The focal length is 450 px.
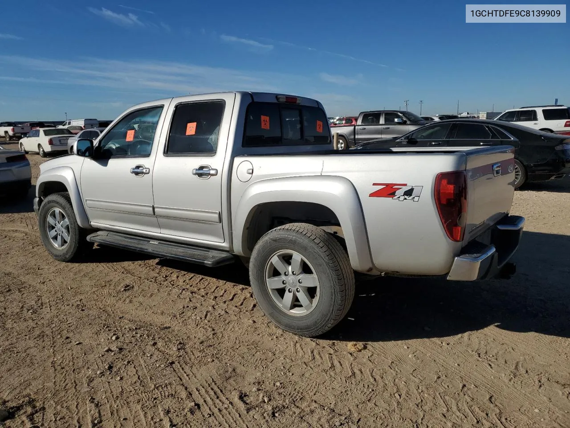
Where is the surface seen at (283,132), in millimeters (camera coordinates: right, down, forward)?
(-16, -818, 4566)

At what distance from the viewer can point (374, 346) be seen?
344cm

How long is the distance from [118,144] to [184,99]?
3.51ft

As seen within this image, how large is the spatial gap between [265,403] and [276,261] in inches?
43.9

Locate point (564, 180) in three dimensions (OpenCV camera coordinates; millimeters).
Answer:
(7110, -855, 11547)

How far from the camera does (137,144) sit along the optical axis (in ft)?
15.7

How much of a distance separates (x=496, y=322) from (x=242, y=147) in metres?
2.60

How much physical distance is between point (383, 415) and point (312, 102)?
11.1 ft

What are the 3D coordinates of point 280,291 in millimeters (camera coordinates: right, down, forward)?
(-38, 636, 3736)

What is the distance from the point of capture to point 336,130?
60.0 ft

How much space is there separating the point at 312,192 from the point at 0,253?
5.03 meters

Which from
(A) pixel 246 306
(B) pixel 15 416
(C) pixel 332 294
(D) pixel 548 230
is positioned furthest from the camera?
(D) pixel 548 230

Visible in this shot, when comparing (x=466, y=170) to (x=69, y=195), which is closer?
(x=466, y=170)

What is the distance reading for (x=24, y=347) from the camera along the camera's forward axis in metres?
3.47

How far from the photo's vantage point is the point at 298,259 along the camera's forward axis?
3.44 m

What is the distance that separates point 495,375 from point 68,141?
23.3m

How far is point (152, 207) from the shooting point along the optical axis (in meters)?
4.48

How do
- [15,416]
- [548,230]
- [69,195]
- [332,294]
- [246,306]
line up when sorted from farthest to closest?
1. [548,230]
2. [69,195]
3. [246,306]
4. [332,294]
5. [15,416]

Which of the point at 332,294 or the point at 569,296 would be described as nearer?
the point at 332,294

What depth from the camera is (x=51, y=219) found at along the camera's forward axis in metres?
5.64

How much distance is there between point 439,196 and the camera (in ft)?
9.37

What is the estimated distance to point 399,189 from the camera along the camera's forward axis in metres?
2.97
